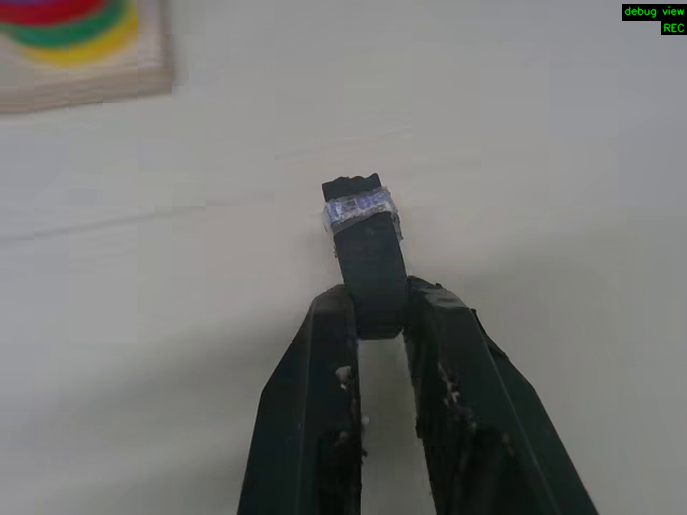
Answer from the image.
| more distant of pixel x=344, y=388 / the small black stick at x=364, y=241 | The small black stick at x=364, y=241 |
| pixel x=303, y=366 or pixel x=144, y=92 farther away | Pixel x=144, y=92 |
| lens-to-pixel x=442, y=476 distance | 2.7 in |
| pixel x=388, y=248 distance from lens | 3.7 in |
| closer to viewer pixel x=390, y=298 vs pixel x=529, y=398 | Pixel x=529, y=398 |
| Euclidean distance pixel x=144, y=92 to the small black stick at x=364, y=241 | 5.5 in |
